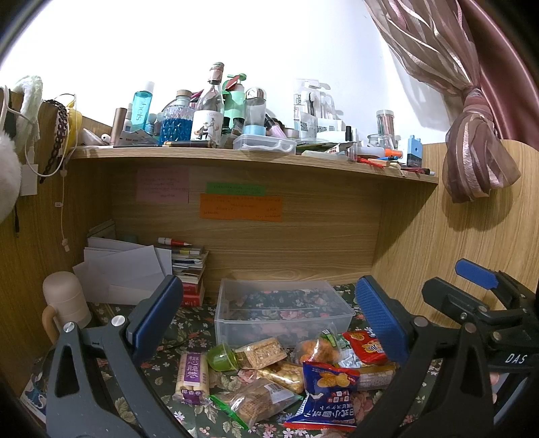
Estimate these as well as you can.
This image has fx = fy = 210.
If I tell someone to run a cable straight from the camera to one object, which needs less cable, the orange paper strip or the green jelly cup?
[A] the green jelly cup
[B] the orange paper strip
[A] the green jelly cup
Suppose the lens is sharp at the distance of the orange paper strip. Is the green jelly cup blurry from being behind the focus or in front of the focus?
[A] behind the focus
[B] in front of the focus
[B] in front of the focus
In OpenGL-style texture coordinates with v = 0 at the bottom of the image, which has the greater v, the orange paper strip or the green jelly cup?
[A] the green jelly cup
[B] the orange paper strip
[B] the orange paper strip
